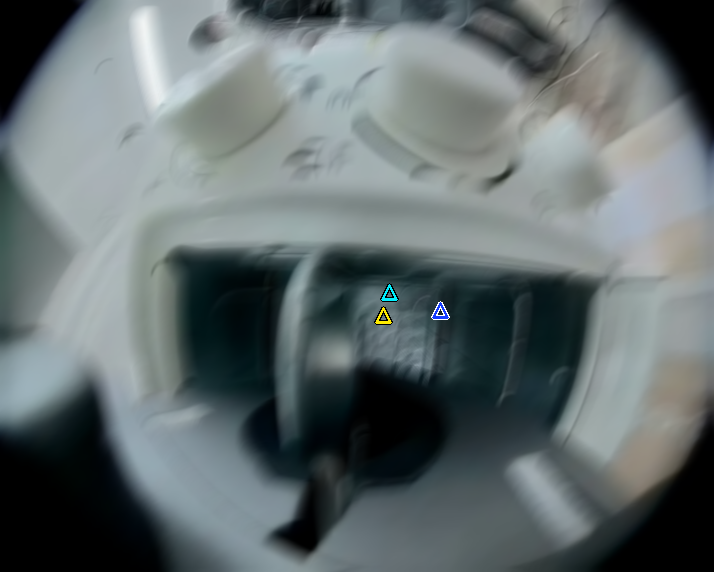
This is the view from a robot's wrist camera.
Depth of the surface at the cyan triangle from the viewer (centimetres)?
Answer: 28.0 cm.
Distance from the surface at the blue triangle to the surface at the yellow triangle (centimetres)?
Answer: 10.2 cm.
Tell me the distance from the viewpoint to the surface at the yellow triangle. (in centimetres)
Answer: 28.1 cm.
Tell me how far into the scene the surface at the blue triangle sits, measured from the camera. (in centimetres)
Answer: 27.8 cm.
